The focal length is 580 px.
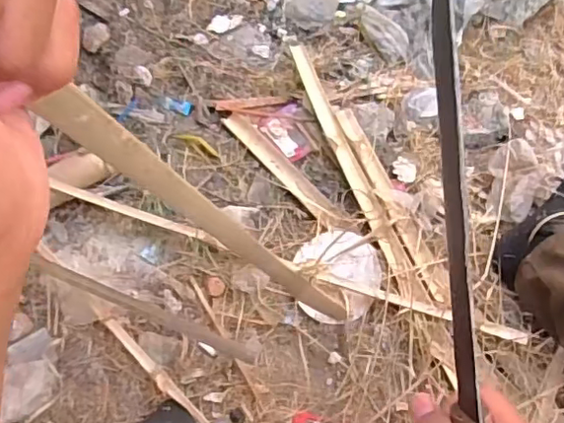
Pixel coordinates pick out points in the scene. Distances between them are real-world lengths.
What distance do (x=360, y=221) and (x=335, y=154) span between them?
117 millimetres

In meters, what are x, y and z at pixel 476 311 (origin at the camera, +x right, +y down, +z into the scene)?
(0.260, 0.132, 0.737)

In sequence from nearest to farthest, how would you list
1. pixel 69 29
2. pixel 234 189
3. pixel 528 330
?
pixel 69 29, pixel 528 330, pixel 234 189

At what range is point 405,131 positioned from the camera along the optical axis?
2.952 feet

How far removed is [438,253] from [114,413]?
45.9cm

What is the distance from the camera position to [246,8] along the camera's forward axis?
103.0 centimetres

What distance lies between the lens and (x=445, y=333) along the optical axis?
713mm

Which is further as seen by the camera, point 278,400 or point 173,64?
point 173,64

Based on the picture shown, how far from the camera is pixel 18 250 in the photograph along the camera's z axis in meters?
0.167

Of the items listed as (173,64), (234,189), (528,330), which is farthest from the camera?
(173,64)

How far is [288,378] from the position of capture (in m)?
0.750

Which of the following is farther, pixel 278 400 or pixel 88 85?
pixel 88 85

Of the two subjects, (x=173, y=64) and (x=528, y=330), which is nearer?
(x=528, y=330)

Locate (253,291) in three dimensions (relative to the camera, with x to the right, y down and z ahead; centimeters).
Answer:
(-3.2, 10.7, 78.0)

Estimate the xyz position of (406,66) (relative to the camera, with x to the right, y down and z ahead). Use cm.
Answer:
(20.9, -23.5, 95.2)

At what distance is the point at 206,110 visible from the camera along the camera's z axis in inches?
36.68

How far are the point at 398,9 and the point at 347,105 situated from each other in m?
0.208

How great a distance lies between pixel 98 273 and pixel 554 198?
0.619 meters

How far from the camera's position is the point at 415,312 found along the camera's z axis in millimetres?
731

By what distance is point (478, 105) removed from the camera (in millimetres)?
907

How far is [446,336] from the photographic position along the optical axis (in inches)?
28.03

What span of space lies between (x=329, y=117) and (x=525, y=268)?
1.175ft

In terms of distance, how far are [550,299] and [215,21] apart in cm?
69.9
